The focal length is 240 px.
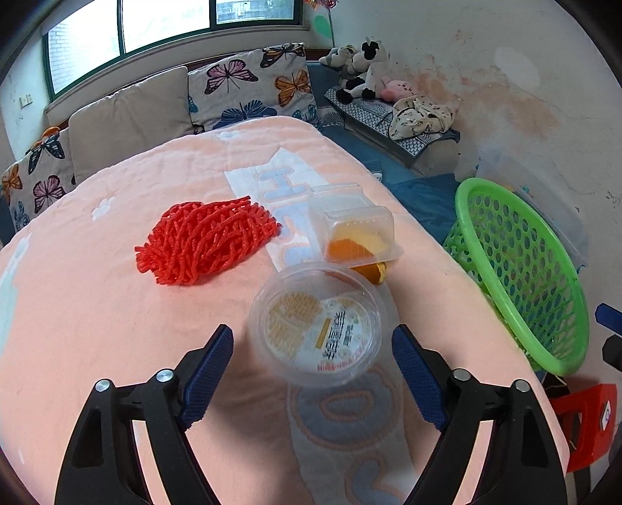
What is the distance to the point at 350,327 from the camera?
0.348ft

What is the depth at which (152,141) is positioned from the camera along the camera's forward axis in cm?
68.8

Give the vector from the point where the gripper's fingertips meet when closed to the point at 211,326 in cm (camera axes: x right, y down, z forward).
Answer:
(-6.4, 0.5, 1.3)

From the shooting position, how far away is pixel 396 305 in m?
0.157

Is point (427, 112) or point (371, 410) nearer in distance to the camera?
point (371, 410)

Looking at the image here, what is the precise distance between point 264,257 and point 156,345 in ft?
0.339

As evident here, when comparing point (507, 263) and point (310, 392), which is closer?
point (310, 392)

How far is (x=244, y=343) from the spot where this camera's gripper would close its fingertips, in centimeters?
4.3

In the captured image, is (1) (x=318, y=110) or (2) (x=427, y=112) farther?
(1) (x=318, y=110)

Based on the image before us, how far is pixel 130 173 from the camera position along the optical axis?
10.44 inches

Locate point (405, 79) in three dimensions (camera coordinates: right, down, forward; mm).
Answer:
(457, -881, 818)

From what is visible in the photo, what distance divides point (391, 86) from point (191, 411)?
1186 millimetres

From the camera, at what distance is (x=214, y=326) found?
0.471ft

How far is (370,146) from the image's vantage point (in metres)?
0.959

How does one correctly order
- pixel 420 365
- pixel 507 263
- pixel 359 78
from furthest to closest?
pixel 359 78 > pixel 507 263 > pixel 420 365

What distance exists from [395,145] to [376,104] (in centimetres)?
25.1

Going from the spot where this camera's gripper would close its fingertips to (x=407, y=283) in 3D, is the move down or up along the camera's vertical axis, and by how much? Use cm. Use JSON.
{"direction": "up", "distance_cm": 2.1}

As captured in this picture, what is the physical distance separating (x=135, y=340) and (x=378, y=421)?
167 mm

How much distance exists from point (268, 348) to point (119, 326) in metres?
0.132

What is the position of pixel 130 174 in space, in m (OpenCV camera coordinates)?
(-0.267, -0.134, 0.263)

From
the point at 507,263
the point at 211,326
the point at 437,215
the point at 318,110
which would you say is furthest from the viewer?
the point at 318,110

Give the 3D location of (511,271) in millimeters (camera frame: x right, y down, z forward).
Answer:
(347, 12, 305)

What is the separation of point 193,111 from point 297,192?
860 mm

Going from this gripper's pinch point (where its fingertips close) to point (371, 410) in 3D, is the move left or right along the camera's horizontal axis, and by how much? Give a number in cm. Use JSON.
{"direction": "right", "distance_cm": 3.6}

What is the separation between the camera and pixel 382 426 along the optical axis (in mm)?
109

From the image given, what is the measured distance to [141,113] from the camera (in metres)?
0.608

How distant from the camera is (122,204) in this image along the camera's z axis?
8.72 inches
